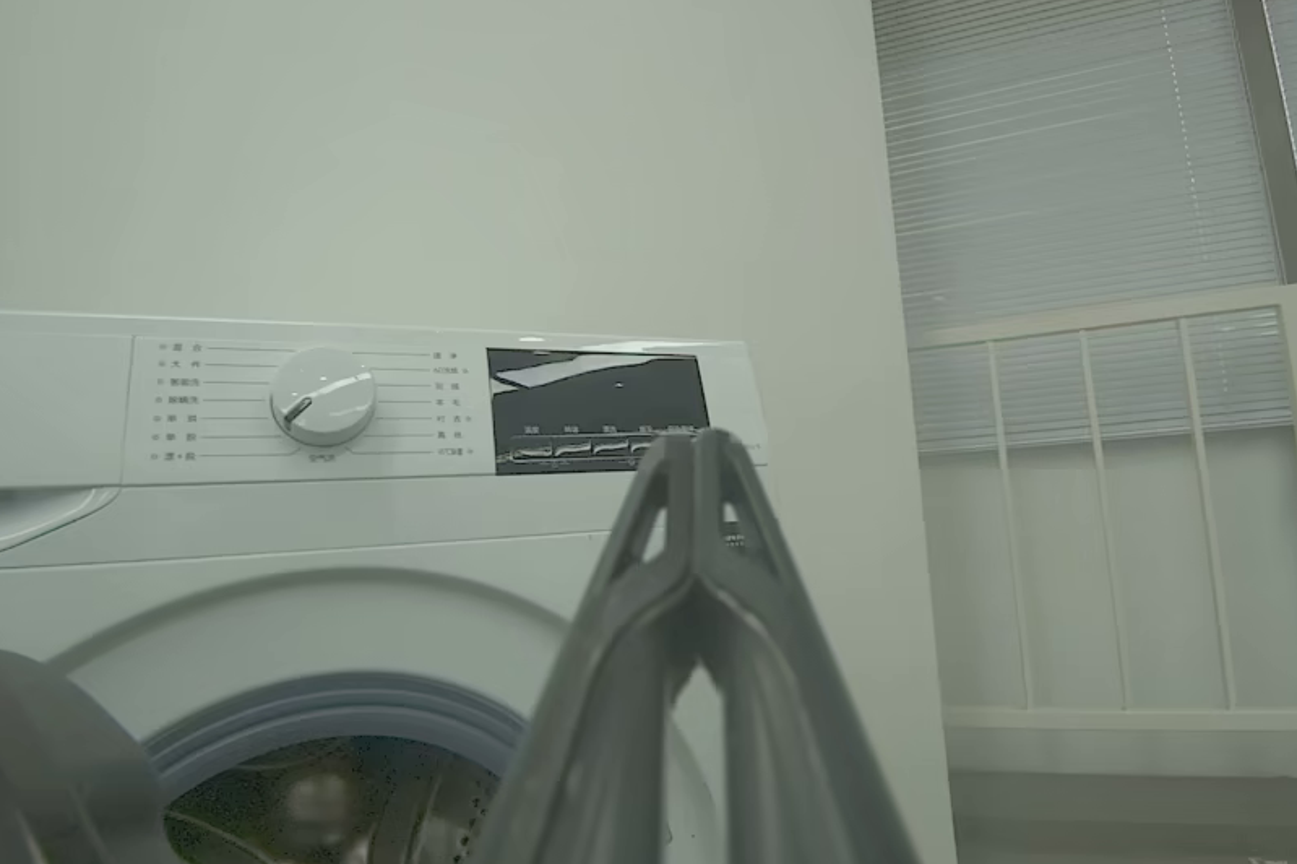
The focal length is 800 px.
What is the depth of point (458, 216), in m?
1.002
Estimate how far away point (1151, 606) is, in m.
1.650
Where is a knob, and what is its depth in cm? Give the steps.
Position in the image: (322, 392)
Edge pixels: (323, 348), (323, 445)
Size in pixels = 445 - 348 = 97 px
Real size ~ 5.6 cm
Distance from the camera = focal length * real size / size in pixels = 800 * 5.6 / 97 = 46.2 cm
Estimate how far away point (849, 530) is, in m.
1.296
